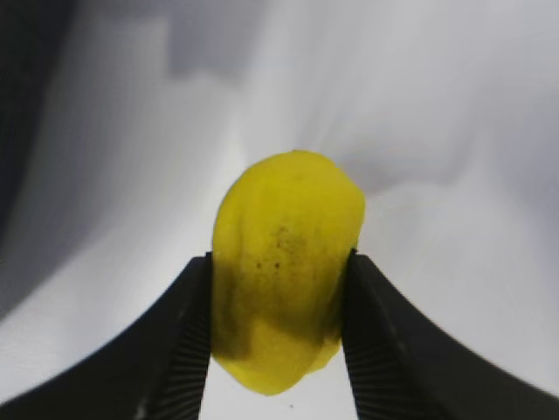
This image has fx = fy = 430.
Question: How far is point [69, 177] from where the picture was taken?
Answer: 19.9cm

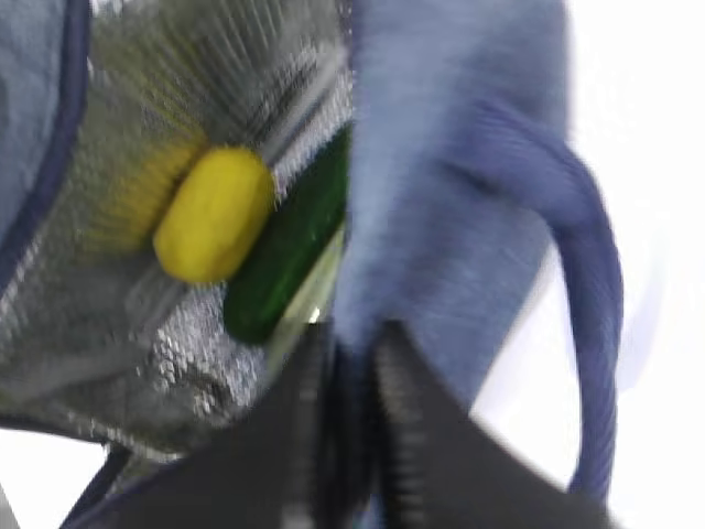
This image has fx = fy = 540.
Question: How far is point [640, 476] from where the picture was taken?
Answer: 22.5cm

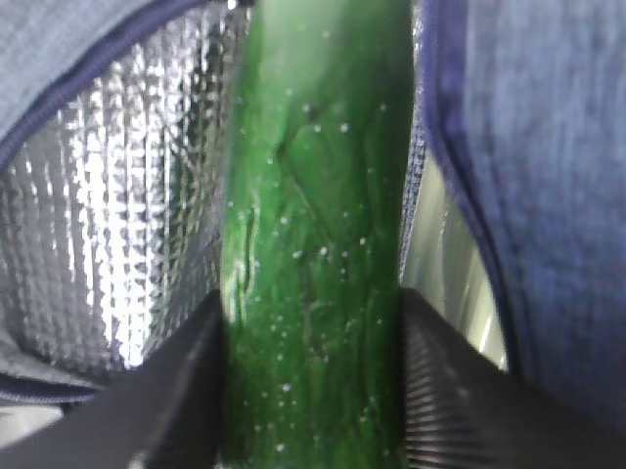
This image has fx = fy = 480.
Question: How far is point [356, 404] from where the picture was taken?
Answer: 9.2cm

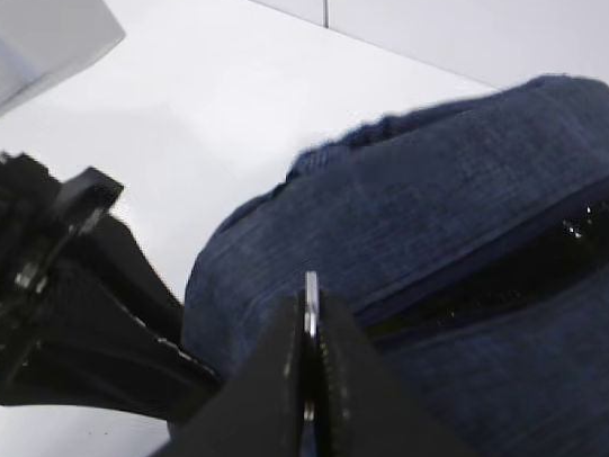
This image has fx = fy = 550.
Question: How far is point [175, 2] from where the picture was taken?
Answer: 71.6cm

